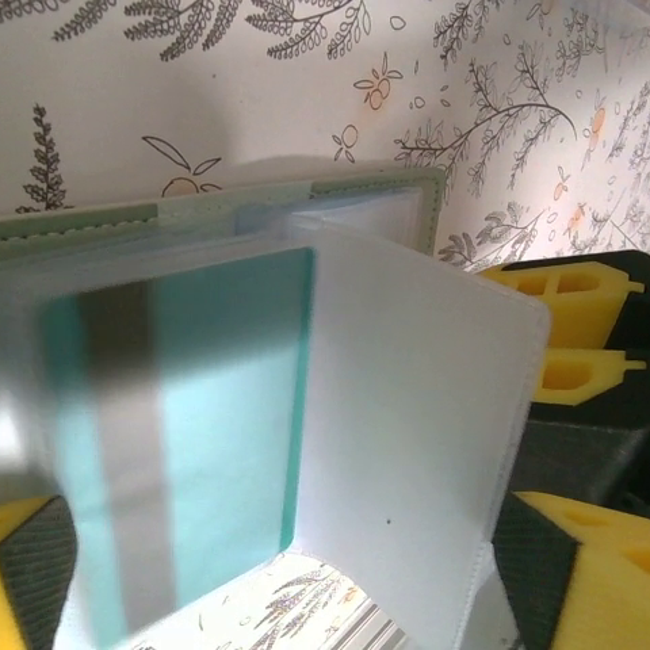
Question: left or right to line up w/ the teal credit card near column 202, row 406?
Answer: left

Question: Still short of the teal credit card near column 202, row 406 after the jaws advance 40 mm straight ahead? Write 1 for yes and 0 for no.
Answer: 0

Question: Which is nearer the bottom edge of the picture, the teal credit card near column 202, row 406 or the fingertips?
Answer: the fingertips

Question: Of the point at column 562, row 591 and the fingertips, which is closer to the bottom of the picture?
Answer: the point at column 562, row 591

